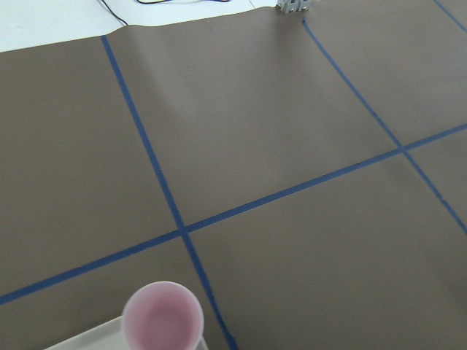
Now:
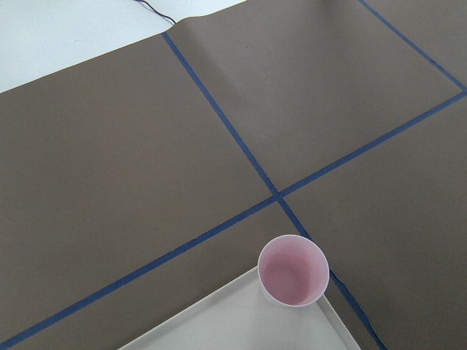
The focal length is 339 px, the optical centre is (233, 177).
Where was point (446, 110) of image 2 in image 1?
[377, 166]
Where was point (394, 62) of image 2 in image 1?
[335, 107]
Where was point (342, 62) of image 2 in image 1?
[282, 99]
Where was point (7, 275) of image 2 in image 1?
out of view
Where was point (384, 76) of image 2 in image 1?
[322, 121]
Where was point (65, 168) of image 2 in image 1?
out of view
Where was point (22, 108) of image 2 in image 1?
out of view
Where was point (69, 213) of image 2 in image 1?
out of view
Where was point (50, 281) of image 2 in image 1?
out of view
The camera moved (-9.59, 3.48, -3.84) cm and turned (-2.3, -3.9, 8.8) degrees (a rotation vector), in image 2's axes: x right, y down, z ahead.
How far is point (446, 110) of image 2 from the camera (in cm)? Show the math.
In image 1: (377, 166)
Lens distortion: small
With the camera's turn undone = (377, 166) rotated by (2.3, 3.9, -8.8) degrees = (401, 127)
Disparity in x = 401 - 446 = -45 px
Pixels from centre = 401 - 233 = 168 px
Depth = (focal length · move right - pixels from centre · move ahead) / disparity = (339 · (-9.59) - 168 · (-3.84)) / (-45) = (-3251.01 - (-645.12)) / (-45) = -2605.89 / (-45) = 57.9 cm
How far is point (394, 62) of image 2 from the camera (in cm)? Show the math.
In image 1: (335, 107)
Lens distortion: small
With the camera's turn undone = (335, 107) rotated by (2.3, 3.9, -8.8) degrees = (348, 74)
Disparity in x = 348 - 394 = -46 px
Pixels from centre = 348 - 233 = 115 px
Depth = (focal length · move right - pixels from centre · move ahead) / disparity = (339 · (-9.59) - 115 · (-3.84)) / (-46) = (-3251.01 - (-441.6)) / (-46) = -2809.41 / (-46) = 61.1 cm
